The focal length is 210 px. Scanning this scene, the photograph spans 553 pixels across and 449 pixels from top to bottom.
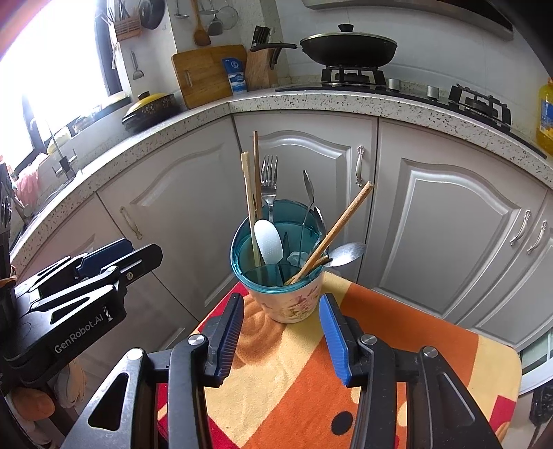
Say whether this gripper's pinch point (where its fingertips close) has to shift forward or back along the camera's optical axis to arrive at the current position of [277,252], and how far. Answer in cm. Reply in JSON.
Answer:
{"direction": "forward", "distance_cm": 11.9}

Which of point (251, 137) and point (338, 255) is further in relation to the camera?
point (251, 137)

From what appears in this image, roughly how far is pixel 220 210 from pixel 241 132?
278mm

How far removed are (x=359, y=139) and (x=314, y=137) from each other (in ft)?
0.392

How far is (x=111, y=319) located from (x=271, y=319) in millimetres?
266

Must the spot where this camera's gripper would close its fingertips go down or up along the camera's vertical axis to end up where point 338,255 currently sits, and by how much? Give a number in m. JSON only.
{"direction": "up", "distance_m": 0.026}

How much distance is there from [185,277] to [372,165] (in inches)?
26.06

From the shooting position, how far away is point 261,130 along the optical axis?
56.5 centimetres

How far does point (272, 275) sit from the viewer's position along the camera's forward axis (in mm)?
283

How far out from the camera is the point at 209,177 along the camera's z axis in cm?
62.1

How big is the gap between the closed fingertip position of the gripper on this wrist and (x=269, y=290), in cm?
9.8

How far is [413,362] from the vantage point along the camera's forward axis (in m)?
0.065

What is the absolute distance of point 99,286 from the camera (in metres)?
0.086

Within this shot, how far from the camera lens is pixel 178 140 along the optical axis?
47.8 cm

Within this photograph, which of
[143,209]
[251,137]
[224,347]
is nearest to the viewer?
[224,347]

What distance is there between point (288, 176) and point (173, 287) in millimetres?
524

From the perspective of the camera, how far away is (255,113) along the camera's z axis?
1.718ft

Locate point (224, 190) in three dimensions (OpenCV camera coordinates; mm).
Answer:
(-184, -187, 697)

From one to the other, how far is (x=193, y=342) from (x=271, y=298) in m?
0.159

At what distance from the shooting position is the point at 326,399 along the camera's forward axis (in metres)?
0.219

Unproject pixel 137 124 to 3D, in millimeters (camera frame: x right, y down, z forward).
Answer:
(-548, -468, 591)

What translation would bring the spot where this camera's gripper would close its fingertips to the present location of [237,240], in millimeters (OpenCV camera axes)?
(-54, -42, 146)

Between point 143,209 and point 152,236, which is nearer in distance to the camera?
point 143,209

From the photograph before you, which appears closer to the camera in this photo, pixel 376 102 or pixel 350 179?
pixel 376 102

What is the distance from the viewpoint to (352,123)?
396 mm

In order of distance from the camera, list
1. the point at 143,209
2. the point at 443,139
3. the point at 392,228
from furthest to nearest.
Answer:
the point at 392,228, the point at 143,209, the point at 443,139

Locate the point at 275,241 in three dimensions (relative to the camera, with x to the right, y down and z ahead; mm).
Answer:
(-4, -4, 240)
